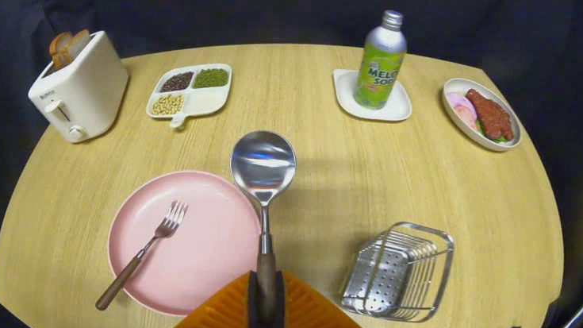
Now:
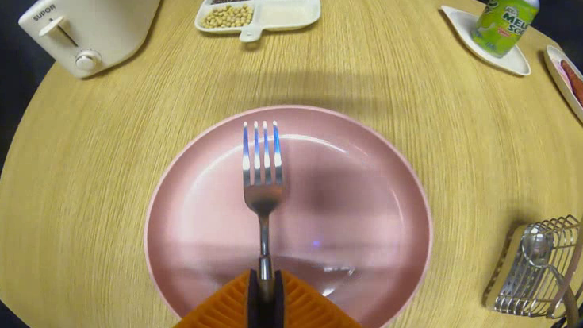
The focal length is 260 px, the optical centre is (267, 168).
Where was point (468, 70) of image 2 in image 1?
[337, 128]
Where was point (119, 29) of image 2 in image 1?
[98, 110]
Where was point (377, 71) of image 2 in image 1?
hidden
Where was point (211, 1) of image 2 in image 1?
[159, 88]
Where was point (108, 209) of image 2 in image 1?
[89, 230]
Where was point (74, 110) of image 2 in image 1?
[67, 165]
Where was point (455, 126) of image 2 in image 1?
[309, 174]
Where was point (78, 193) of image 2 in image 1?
[70, 220]
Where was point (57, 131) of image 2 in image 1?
[55, 178]
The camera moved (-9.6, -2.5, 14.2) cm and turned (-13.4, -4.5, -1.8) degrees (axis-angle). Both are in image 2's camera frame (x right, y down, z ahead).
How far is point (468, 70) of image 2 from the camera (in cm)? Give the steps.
Same point in image 1: (337, 128)
Lens distortion: too large to triangulate
Depth: about 22.0 cm
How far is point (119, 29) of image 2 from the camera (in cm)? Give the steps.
Same point in image 1: (98, 110)
Lens distortion: too large to triangulate
Depth: about 22.7 cm
